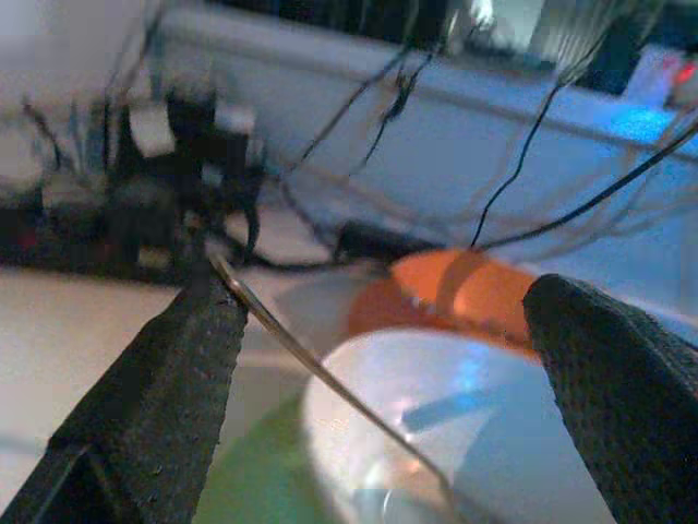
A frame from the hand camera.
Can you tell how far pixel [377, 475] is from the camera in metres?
0.228 m
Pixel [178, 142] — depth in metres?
0.515 m
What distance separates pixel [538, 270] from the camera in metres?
0.535 m
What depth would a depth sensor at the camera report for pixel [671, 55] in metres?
0.468 m
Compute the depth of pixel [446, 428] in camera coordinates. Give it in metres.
0.246 m
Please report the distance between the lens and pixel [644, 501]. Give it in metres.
0.064 m
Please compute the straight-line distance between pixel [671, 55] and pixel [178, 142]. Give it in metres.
0.555 m
